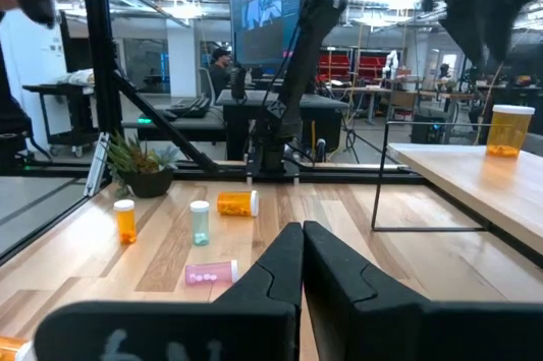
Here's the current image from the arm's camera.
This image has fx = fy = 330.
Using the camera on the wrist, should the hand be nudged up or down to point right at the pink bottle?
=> Down
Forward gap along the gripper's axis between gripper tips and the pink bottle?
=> About 26.2 centimeters
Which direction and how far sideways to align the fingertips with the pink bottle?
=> 8.7 centimeters left
